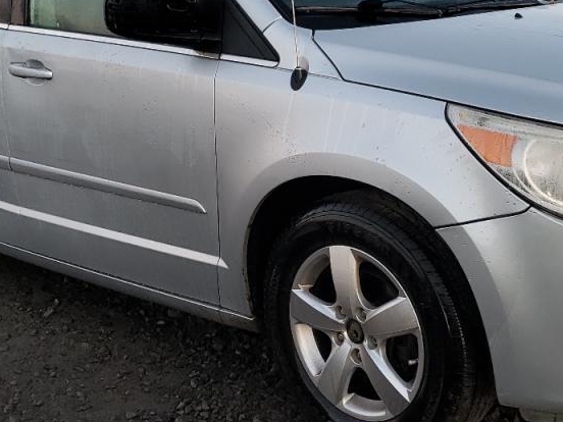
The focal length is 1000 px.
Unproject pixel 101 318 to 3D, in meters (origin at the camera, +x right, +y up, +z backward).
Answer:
(-0.71, -0.42, -3.99)

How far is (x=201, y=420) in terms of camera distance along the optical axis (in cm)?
316

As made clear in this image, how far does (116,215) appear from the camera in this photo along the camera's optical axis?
3.35 m

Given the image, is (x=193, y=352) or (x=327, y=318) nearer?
(x=327, y=318)

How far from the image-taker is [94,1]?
338 cm

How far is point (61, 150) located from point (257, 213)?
2.93 ft

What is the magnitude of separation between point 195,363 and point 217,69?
114cm

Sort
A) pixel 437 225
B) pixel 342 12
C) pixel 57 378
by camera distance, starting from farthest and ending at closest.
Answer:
pixel 57 378 → pixel 342 12 → pixel 437 225

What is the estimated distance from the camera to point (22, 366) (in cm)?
362

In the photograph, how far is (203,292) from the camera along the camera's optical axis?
318 cm

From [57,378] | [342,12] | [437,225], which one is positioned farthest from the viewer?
[57,378]

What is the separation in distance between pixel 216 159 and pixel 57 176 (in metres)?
0.81

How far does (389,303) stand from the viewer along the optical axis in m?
2.62

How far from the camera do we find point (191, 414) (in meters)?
3.20

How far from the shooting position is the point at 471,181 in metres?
2.36

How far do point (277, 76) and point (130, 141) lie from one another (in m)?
0.64

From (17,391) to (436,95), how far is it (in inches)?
72.2

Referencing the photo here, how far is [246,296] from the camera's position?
10.1ft

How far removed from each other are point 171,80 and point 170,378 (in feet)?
3.44

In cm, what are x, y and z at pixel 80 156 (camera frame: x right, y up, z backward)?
(-67, 18, -339)

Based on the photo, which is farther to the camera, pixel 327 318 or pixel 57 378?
pixel 57 378

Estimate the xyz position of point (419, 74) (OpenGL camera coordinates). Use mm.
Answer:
(357, 351, -2548)

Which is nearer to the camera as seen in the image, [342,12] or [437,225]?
[437,225]
